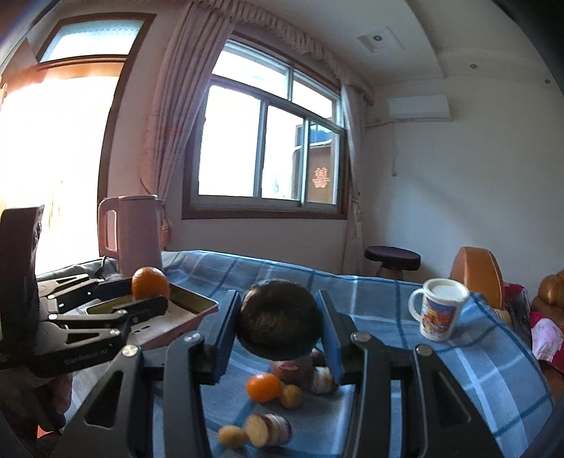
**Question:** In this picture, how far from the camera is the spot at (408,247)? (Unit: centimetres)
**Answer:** 220

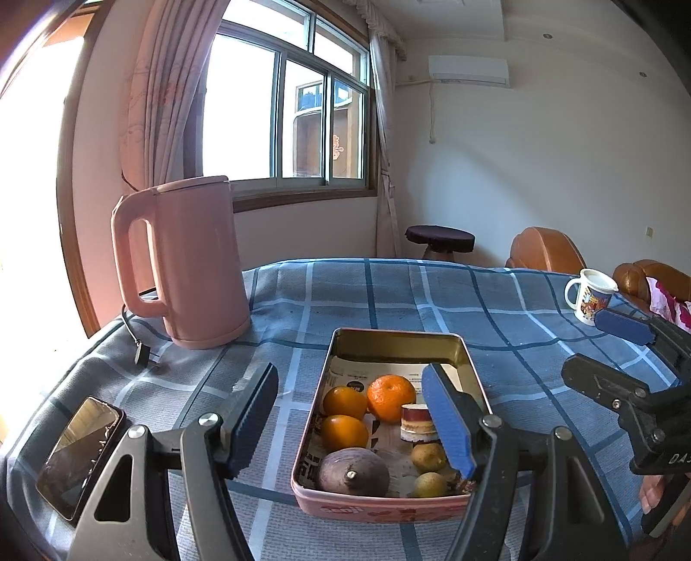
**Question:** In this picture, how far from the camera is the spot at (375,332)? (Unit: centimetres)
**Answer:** 30

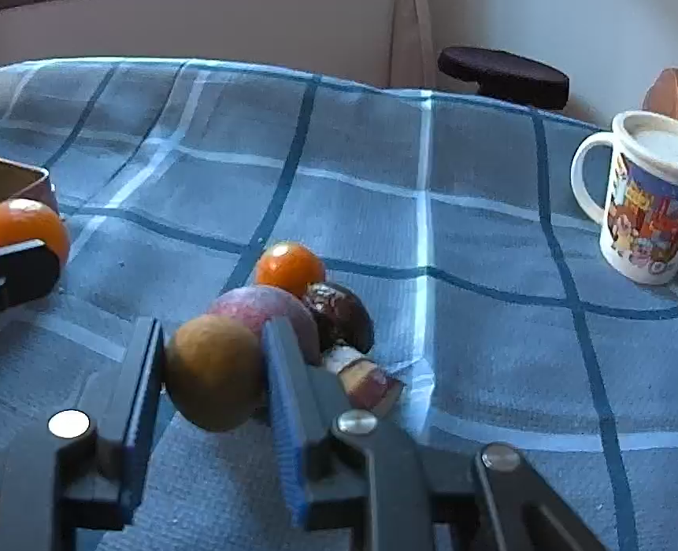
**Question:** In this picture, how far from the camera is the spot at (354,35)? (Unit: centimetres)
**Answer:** 205

